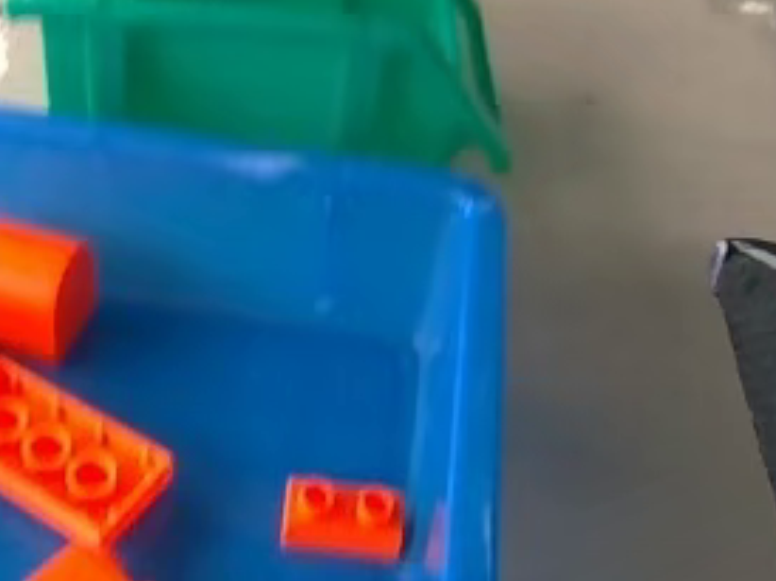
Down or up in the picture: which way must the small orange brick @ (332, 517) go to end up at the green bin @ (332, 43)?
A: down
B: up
B
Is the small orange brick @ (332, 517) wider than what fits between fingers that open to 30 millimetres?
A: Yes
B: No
B
